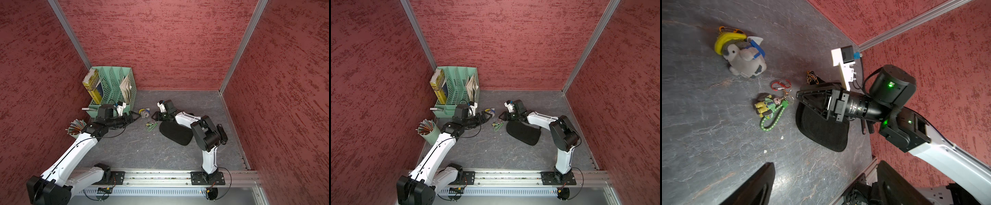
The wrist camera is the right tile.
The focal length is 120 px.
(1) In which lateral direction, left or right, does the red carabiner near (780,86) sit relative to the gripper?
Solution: left
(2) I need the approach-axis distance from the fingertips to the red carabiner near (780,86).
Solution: 10 in
